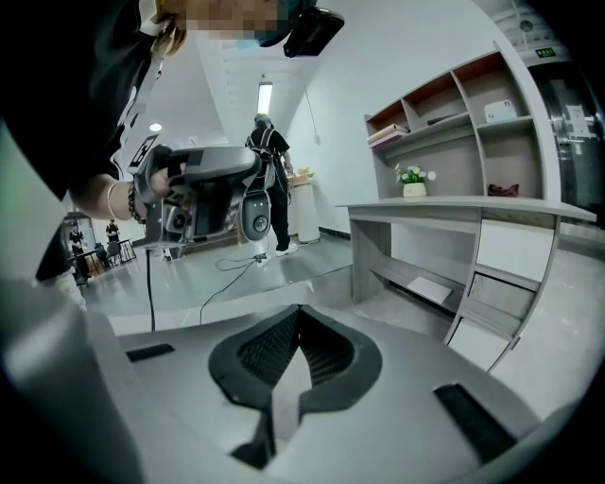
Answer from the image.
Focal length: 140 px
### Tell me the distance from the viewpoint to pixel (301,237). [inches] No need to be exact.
74 inches

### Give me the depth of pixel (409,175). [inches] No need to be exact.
25 inches

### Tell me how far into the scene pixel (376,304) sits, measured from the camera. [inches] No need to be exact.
35 inches

